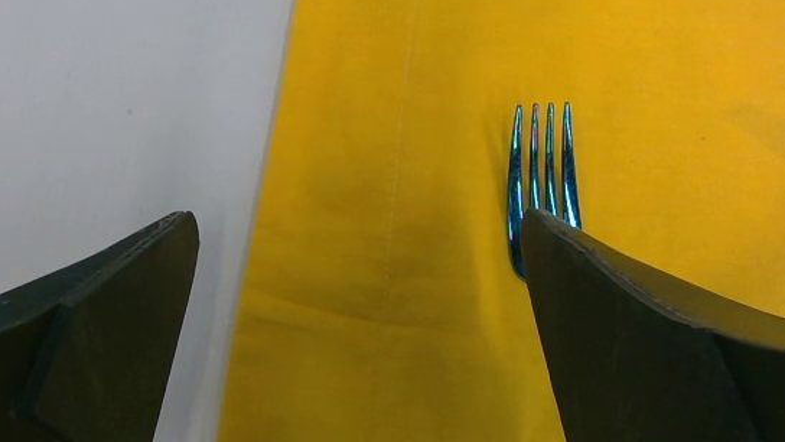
How far should I advance the hand so its fingertips are level with the blue-tinted fork tines? No need to be exact. Estimated 4 centimetres.
